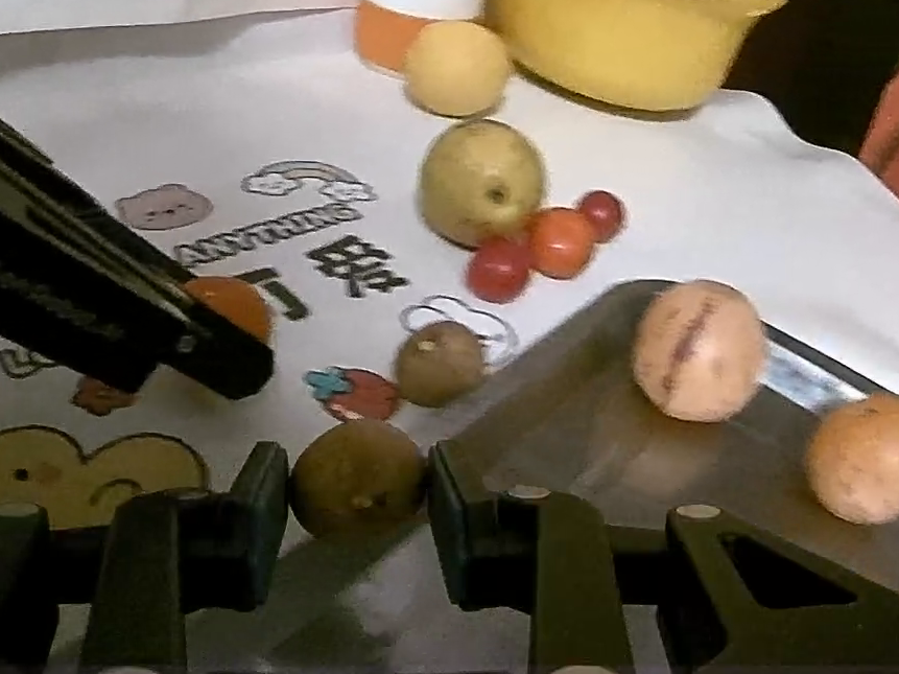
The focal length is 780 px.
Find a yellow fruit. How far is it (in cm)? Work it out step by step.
Location: (455, 61)
Edges: (404, 69), (511, 69)
Span in the image = 511 - 404 = 107 px
Real span: about 6.1 cm
Depth = focal length * real span / span in the image = 780 * 6.1 / 107 = 44.5 cm
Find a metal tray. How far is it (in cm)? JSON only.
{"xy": [566, 419], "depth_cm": 24.9}
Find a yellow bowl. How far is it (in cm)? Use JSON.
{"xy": [618, 42], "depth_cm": 44.6}
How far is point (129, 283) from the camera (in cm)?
13.5
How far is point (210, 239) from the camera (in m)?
0.308
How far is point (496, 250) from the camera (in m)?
0.298
